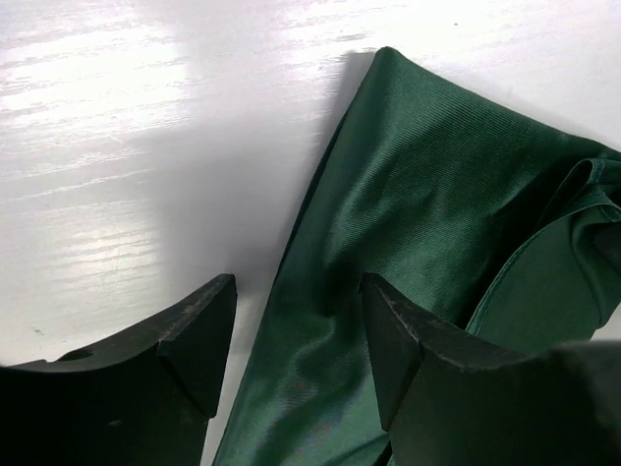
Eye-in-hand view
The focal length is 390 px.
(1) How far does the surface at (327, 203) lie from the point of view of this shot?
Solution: about 14.0 centimeters
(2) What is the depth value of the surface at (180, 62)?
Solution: about 12.0 centimeters
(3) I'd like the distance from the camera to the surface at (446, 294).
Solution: about 16.9 centimeters
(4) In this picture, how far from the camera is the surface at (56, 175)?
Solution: about 12.6 centimeters
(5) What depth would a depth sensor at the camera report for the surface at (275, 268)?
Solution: about 15.7 centimeters
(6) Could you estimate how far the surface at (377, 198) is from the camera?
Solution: about 14.3 centimeters
